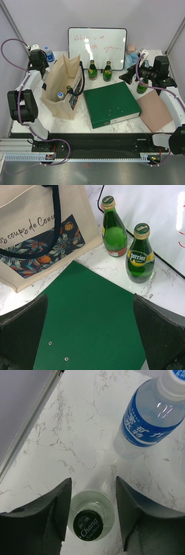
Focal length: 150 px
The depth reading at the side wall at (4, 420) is 31.6 centimetres.
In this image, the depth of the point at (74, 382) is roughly 34.9 centimetres.
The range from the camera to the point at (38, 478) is 31.0 centimetres.
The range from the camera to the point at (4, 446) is 34.6 centimetres.
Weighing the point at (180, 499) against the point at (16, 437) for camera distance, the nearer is the point at (180, 499).
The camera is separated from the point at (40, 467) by 31.4 centimetres.
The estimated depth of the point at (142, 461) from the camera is 31.2 centimetres.
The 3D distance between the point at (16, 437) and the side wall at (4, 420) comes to 5.4 centimetres.
